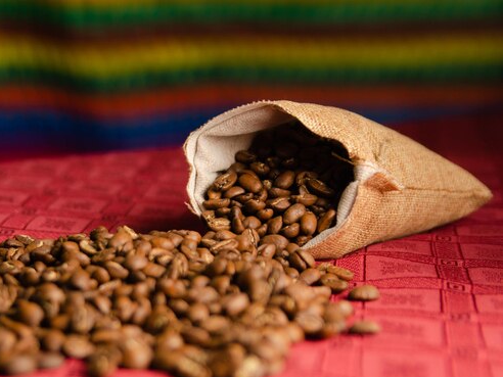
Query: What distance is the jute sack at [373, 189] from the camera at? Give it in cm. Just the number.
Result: 50
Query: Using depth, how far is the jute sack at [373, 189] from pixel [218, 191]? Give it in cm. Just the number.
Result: 7
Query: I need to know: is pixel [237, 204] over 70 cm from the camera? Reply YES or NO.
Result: NO
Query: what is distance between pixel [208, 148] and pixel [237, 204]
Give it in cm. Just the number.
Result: 3
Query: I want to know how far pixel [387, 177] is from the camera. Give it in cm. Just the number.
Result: 49
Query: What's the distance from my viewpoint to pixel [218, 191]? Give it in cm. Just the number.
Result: 52
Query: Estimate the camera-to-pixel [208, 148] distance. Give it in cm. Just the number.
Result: 53
